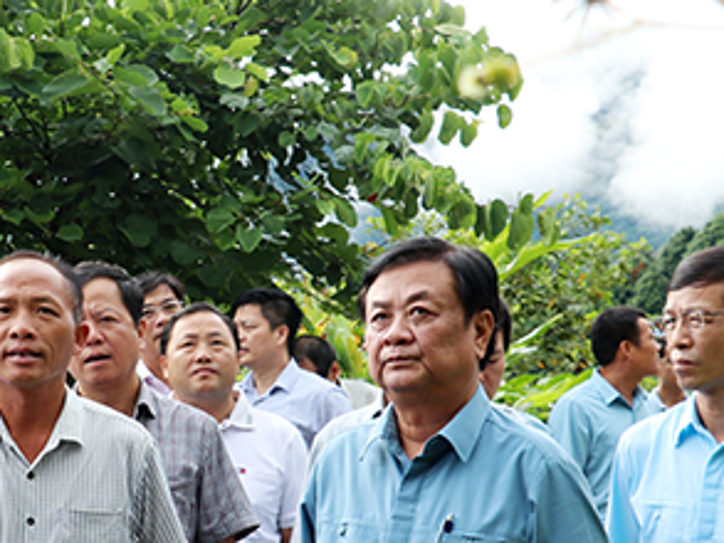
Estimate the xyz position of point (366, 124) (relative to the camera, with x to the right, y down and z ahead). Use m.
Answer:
(0.01, -0.64, 6.25)

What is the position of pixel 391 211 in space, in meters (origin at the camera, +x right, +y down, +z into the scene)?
(0.12, -0.26, 6.23)

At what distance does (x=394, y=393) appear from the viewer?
2.91 meters

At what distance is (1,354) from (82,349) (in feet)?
2.97

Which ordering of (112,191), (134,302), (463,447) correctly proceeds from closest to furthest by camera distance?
1. (463,447)
2. (134,302)
3. (112,191)

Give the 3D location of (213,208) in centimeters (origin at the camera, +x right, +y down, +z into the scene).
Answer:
(-62, -27, 579)

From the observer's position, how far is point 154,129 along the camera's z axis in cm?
570

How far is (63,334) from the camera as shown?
3.12 metres

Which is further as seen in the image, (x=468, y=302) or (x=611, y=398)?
(x=611, y=398)

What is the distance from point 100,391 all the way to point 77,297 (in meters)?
0.76

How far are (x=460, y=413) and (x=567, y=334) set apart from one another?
39.9 ft

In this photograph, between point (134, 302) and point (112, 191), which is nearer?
point (134, 302)

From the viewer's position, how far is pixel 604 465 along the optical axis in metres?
5.86

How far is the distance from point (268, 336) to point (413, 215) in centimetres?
83

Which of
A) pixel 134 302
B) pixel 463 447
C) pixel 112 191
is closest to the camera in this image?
pixel 463 447

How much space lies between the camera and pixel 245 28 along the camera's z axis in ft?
20.9

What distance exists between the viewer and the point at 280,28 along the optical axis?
649 cm

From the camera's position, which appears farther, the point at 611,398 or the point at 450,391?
the point at 611,398

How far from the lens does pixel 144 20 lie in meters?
5.90

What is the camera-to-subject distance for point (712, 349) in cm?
344

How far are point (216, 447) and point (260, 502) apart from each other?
3.04 ft

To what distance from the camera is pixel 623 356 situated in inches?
239

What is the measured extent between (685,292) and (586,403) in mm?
2631
